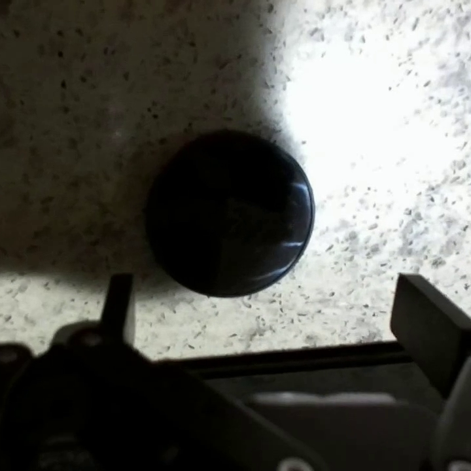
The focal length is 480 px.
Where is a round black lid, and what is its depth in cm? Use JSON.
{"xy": [230, 198], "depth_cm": 21.3}
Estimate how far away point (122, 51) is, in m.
0.197
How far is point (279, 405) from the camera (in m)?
0.095
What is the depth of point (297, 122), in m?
0.211
